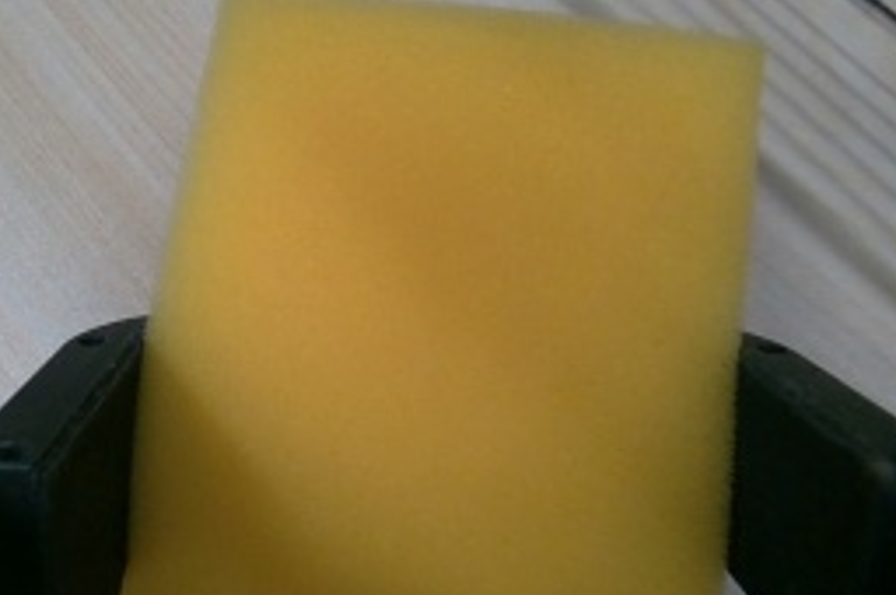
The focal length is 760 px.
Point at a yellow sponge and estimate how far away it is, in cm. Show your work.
Location: (439, 414)
Opposite edges: (148, 356), (728, 399)
Size in the image = √((728 − 148)² + (399 − 356)²) = 582 px
True size ≈ 6.7 cm
Depth = focal length × true size ÷ size in the image = 760 × 6.7 ÷ 582 = 8.7 cm
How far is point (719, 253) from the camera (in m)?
0.088
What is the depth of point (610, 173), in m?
0.089
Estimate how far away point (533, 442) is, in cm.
8.4
